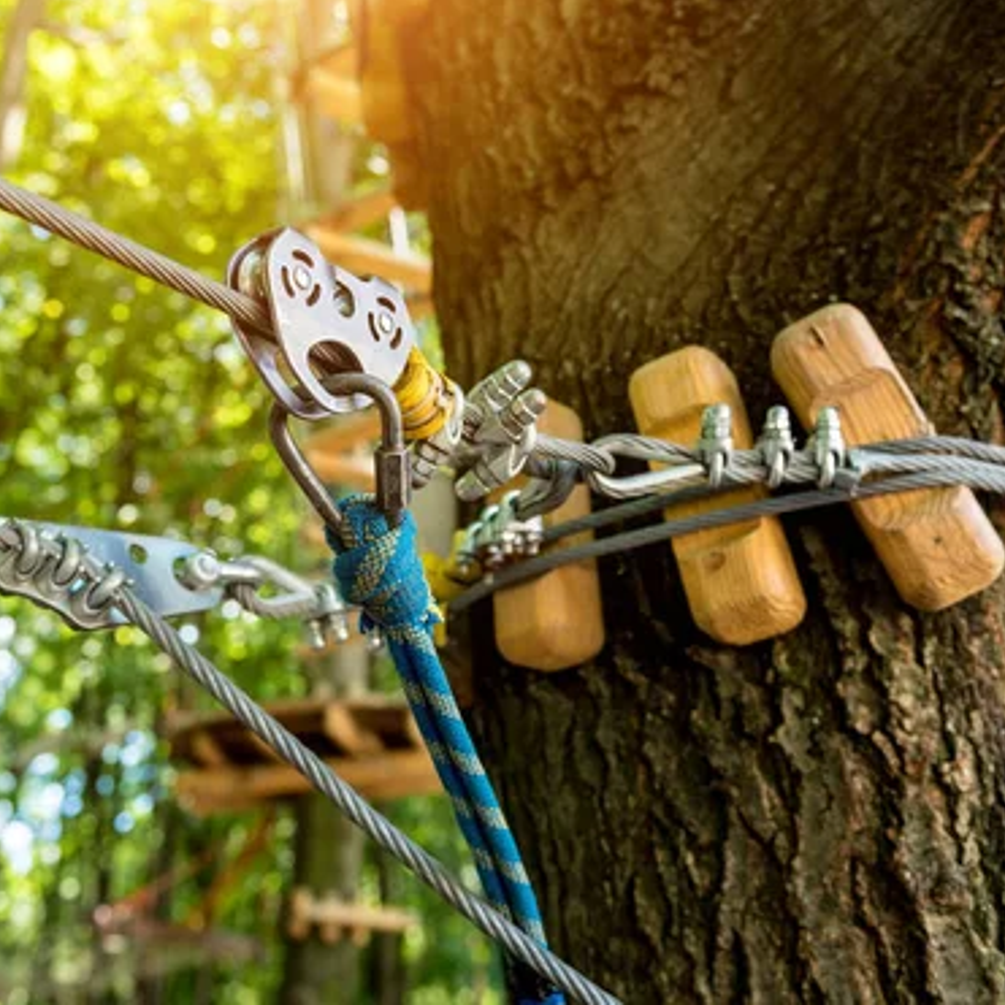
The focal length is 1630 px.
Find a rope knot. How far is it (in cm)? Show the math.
Location: (383, 570)
Endpoints: (345, 499), (423, 635)
Size in the image = √((423 − 345)² + (635 − 499)²) = 157 px
Real size ≈ 6.5 cm
Depth = focal length × real size / size in the image = 1630 × 6.5 / 157 = 67.5 cm
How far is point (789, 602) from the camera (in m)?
0.79
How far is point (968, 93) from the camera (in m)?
0.86
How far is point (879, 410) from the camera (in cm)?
80.4
